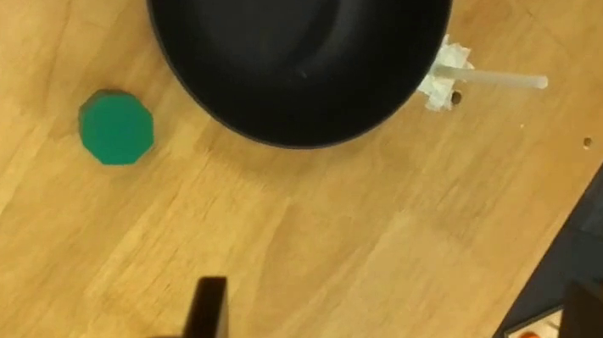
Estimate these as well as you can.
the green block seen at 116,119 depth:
331 millimetres
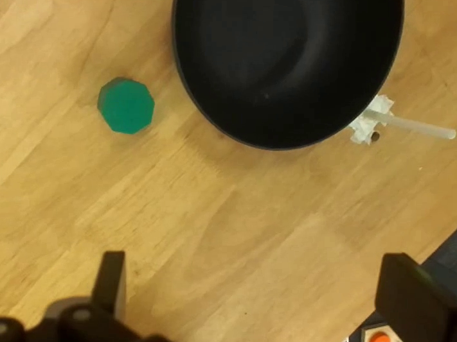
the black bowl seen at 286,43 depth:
390 millimetres
